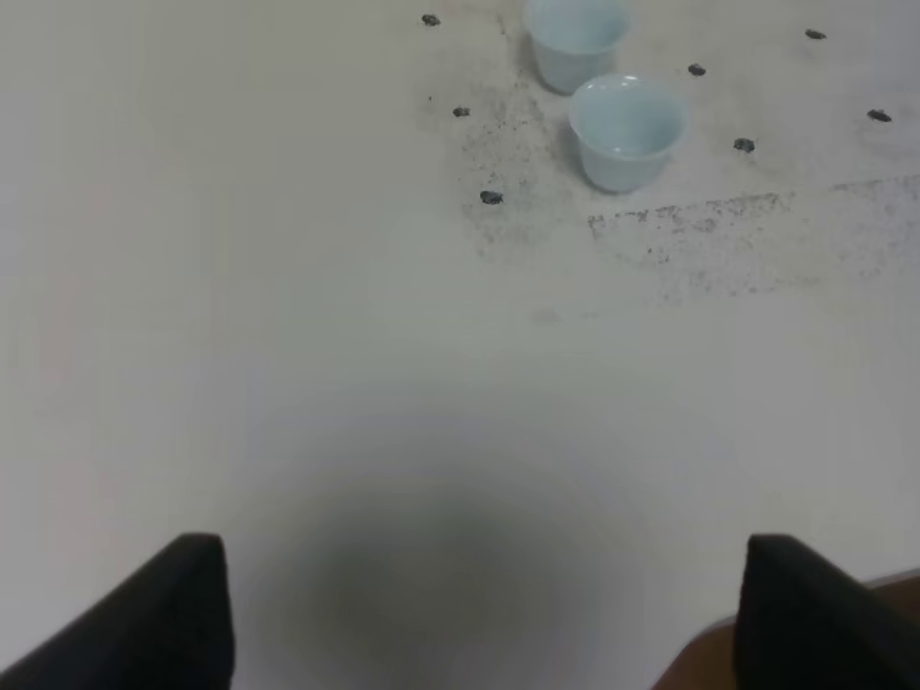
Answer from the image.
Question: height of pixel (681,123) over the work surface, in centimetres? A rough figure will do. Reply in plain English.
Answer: Measured up from the work surface, pixel (681,123) is at 3 centimeters.

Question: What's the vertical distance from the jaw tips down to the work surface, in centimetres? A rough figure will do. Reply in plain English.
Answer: The tool tip's height over the work surface is 18 centimeters.

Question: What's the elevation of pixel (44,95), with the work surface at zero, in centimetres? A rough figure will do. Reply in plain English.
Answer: Relative to the work surface, the height of pixel (44,95) is 0 centimeters.

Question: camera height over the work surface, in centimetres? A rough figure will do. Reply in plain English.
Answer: The lens's height over the work surface is 30 centimeters.

